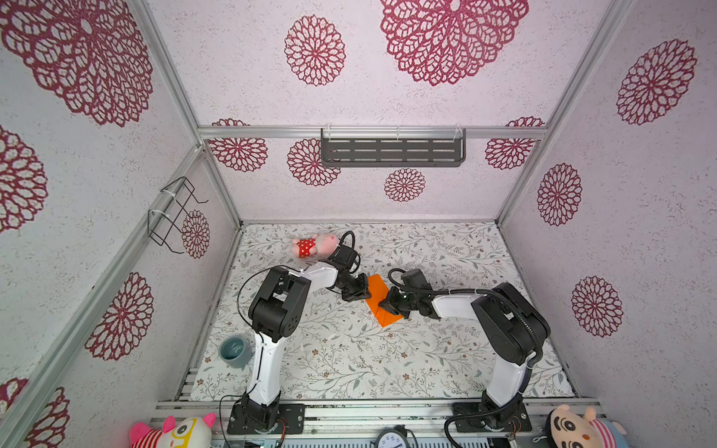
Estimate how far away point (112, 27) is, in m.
0.637
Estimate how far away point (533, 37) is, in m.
0.763
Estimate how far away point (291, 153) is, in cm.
102.7
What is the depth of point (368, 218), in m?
1.277
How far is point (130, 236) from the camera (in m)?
0.686
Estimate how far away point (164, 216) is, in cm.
76.1
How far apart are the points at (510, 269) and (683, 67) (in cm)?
68.8
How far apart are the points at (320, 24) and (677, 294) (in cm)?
105.2
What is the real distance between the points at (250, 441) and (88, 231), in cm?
63.5
